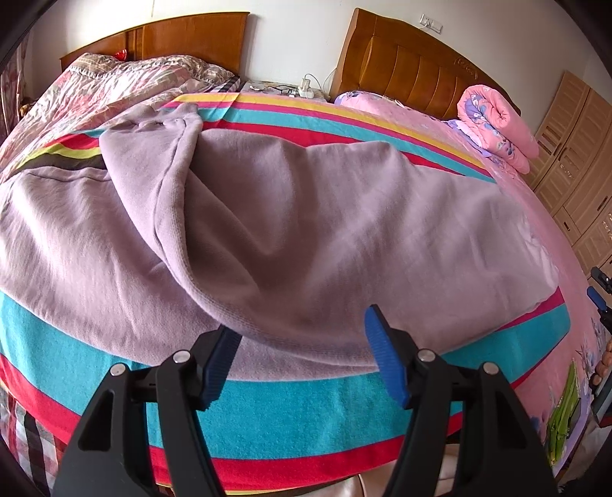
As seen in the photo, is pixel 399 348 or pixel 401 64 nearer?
pixel 399 348

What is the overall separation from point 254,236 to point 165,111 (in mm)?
332

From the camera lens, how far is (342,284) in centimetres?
17.0

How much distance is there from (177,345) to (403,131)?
554 millimetres

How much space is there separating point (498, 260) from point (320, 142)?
306mm

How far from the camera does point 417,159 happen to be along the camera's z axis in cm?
37.0

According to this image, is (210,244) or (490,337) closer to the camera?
(210,244)

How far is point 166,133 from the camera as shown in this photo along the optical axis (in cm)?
21.0

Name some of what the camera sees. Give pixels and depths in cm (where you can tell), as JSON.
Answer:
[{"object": "floral cover", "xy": [115, 77]}, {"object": "striped blanket", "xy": [291, 413], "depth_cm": 11.8}]

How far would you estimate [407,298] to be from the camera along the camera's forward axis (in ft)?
0.59

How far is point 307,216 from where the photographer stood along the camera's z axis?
0.656ft

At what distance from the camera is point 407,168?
30.4cm

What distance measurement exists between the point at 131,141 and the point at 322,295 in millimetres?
263

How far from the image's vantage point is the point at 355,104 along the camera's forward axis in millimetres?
1009

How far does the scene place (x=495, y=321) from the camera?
0.18 meters

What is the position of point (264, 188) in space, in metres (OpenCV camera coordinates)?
(-0.034, -0.053, 0.190)

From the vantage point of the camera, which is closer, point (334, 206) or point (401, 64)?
point (334, 206)

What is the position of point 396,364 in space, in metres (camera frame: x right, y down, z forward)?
(0.033, 0.040, 0.074)
